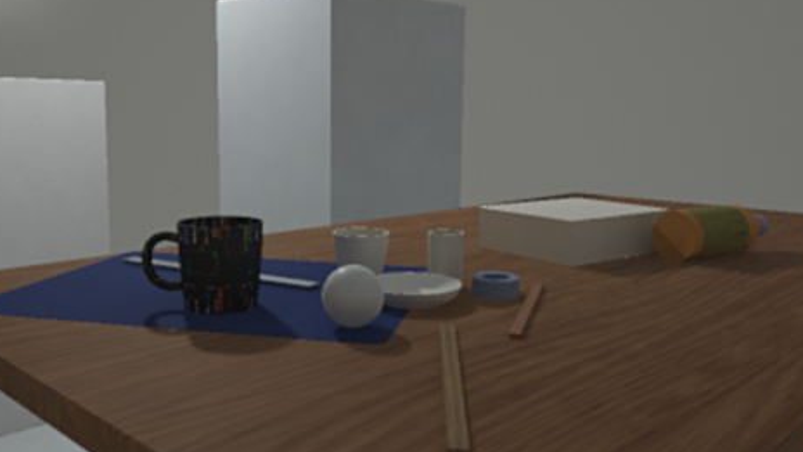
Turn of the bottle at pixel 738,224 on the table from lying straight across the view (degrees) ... 35
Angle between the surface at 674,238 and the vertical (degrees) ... 0
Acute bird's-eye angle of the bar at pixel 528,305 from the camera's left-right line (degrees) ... 74
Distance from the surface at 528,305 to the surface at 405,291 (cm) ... 13.3
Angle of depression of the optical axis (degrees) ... 9
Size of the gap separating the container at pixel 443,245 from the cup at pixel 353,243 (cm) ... 4.5
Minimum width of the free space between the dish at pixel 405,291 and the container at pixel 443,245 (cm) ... 0.8
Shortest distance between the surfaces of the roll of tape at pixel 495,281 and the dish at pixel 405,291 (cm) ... 2.3
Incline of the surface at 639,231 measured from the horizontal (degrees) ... 90
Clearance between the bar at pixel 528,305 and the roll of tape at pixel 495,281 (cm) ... 1.2
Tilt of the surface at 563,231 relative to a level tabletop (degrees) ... 90
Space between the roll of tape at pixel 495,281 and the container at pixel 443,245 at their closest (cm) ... 1.6
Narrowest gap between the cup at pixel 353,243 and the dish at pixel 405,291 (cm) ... 1.9
